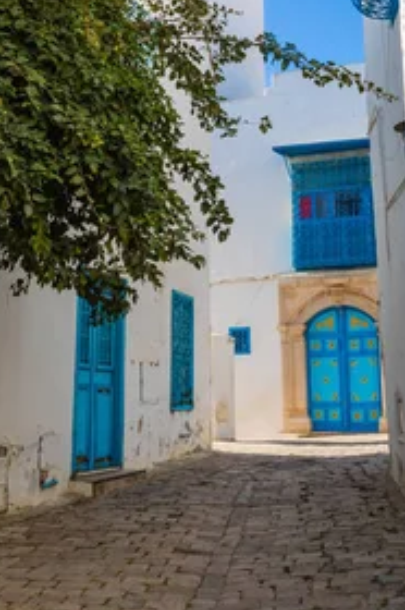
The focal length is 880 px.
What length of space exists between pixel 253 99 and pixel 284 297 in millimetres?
4310

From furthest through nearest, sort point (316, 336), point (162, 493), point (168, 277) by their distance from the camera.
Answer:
point (316, 336) > point (168, 277) > point (162, 493)

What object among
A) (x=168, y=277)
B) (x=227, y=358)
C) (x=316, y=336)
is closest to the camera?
(x=168, y=277)

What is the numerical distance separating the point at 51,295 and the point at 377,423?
1058 centimetres

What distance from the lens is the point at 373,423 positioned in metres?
17.2

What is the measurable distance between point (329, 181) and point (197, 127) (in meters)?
5.98

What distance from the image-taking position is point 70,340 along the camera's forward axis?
8.44 m

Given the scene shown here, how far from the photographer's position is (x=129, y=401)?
982cm

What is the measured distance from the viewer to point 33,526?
273 inches

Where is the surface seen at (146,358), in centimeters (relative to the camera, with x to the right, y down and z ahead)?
(-63, 59, 1033)

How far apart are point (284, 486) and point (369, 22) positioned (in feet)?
16.2

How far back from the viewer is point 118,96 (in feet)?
17.5

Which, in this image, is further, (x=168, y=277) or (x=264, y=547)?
(x=168, y=277)

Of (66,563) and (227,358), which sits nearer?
(66,563)

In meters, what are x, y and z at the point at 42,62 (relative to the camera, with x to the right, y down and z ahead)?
(-0.90, -1.36, 4.90)

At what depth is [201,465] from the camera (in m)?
11.0

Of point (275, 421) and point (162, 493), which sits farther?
point (275, 421)

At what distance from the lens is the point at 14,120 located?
15.0 feet

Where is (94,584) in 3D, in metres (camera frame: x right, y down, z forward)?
(-0.59, 1.53, 5.18)

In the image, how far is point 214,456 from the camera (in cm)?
1204

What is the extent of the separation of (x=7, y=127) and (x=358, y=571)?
315cm

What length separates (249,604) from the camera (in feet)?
15.8

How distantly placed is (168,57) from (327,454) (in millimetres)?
7454
